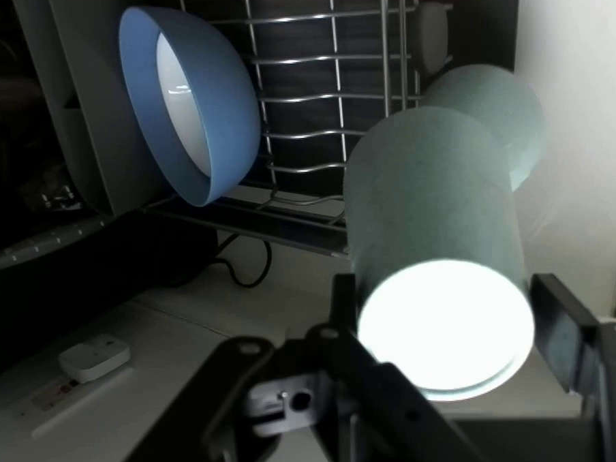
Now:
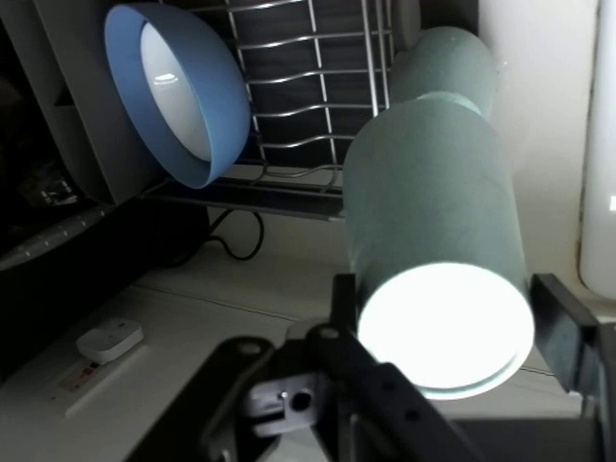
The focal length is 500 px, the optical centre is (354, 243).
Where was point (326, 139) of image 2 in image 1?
[339, 167]
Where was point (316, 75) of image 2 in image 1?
[334, 98]
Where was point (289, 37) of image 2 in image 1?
[309, 55]
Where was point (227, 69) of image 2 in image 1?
[240, 84]
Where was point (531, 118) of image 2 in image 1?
[568, 164]
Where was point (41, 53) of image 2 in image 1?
[55, 53]
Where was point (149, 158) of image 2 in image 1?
[156, 171]
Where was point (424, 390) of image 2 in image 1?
moved
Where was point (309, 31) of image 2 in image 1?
[330, 51]
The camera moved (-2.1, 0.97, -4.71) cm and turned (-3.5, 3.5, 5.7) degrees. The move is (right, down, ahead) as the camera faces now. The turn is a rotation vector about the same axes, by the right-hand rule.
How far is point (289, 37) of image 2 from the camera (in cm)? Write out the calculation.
In image 1: (309, 55)
Lens distortion: small
Corrected for the turn = (309, 55) rotated by (3.5, -3.5, -5.7) degrees = (256, 25)
Disparity in x = 256 - 289 = -33 px
Pixels from centre = 256 - 354 = -98 px
Depth = (focal length · move right - pixels from centre · move ahead) / disparity = (500 · (-2.1) - (-98) · (-4.71)) / (-33) = (-1050 - 461.58) / (-33) = -1511.58 / (-33) = 45.8 cm
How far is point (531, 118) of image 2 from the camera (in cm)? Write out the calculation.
In image 1: (568, 164)
Lens distortion: small
Corrected for the turn = (568, 164) rotated by (3.5, -3.5, -5.7) degrees = (525, 115)
Disparity in x = 525 - 531 = -6 px, too small to triangulate
Depth ≈ 44.1 cm
